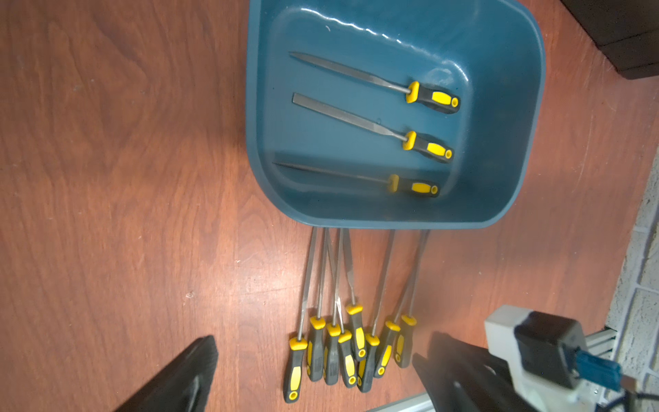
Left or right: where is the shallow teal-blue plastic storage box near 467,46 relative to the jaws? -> right
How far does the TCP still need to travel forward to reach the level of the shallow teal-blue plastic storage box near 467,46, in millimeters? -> 197
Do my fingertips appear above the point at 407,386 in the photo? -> yes
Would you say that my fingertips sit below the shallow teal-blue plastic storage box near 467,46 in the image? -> yes
